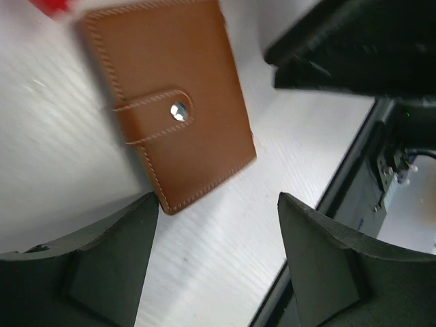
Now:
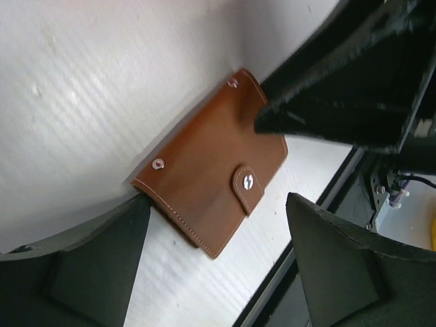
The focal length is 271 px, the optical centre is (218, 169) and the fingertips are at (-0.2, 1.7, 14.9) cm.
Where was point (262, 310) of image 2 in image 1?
[276, 305]
